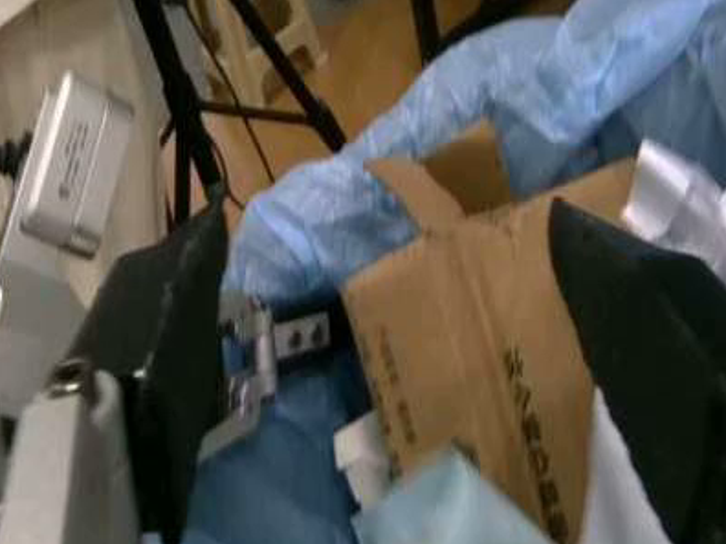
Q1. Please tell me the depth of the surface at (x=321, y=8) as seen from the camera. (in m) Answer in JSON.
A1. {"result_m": 2.48}

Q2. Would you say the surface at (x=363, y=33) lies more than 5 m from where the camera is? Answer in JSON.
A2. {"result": false}

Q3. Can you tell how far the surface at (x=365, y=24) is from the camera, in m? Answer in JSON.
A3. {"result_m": 2.25}

